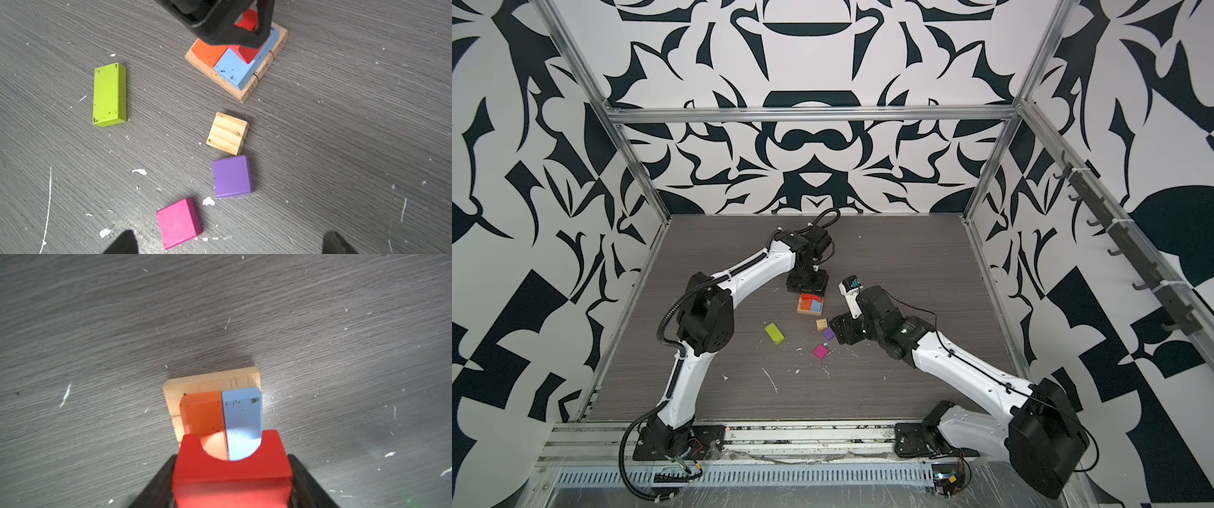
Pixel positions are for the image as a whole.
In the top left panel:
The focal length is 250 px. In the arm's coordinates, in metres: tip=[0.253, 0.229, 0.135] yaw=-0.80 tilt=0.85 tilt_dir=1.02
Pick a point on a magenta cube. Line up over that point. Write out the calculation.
Magenta cube: pixel (178, 223)
Spot straight below the gripper: (269, 217)
Gap right in the image ≈ -0.073 m
Gap up in the image ≈ -0.004 m
Image right, in the arm's axes = (cos(yaw), sin(yaw)) = (cos(-0.80), sin(-0.80)) = (0.697, -0.717)
Image up, in the arm's axes = (-sin(yaw), cos(yaw)) = (0.717, 0.697)
Move = gap right · image right + gap up · image up = -0.073 · (0.697, -0.717) + (-0.004) · (0.717, 0.697) = (-0.054, 0.050) m
Target = tip + move = (0.253, 0.229) + (-0.054, 0.050) = (0.199, 0.279) m
Length of the move = √((-0.054)² + 0.050²) = 0.074 m
Lined up before moving (within 0.02 m)? 0.074 ≥ 0.02, so no
